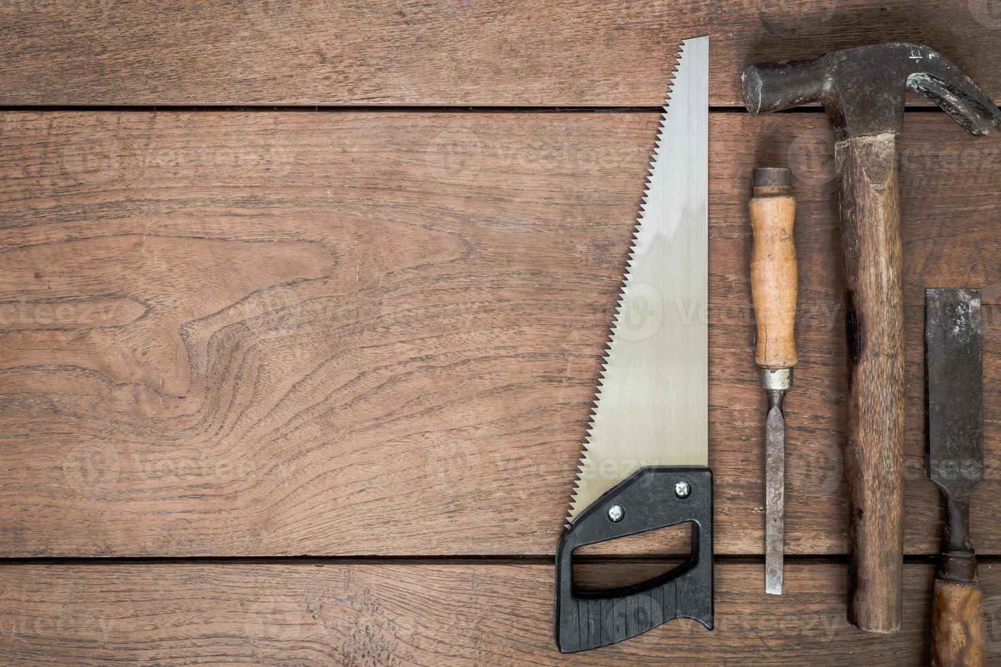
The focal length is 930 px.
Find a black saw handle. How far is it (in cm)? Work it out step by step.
Pixel: (649, 596)
Edge pixels: (573, 652), (703, 468)
Size in the image = √((703 - 573)² + (652 - 468)²) = 225 px
True size ≈ 13.9 cm
Distance from the camera = focal length · true size / size in the image = 930 · 13.9 / 225 = 57.5 cm
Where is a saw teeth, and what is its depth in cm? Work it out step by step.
Pixel: (625, 282)
Edge pixels: (568, 526), (681, 46)
Size in the image = √((681 - 568)² + (526 - 46)²) = 493 px
True size ≈ 31.0 cm
Distance from the camera = focal length · true size / size in the image = 930 · 31.0 / 493 = 58.5 cm
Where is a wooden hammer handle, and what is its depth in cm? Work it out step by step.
Pixel: (874, 377)
Edge pixels: (870, 137), (878, 629)
Size in the image = √((878 - 870)² + (629 - 137)²) = 492 px
True size ≈ 28.9 cm
Distance from the camera = focal length · true size / size in the image = 930 · 28.9 / 492 = 54.6 cm
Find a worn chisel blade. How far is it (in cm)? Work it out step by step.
Pixel: (775, 494)
Edge pixels: (773, 594), (775, 392)
Size in the image = √((775 - 773)² + (594 - 392)²) = 202 px
True size ≈ 12.5 cm
Distance from the camera = focal length · true size / size in the image = 930 · 12.5 / 202 = 57.5 cm
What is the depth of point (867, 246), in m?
0.549
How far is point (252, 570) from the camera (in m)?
0.594
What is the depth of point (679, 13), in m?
0.593
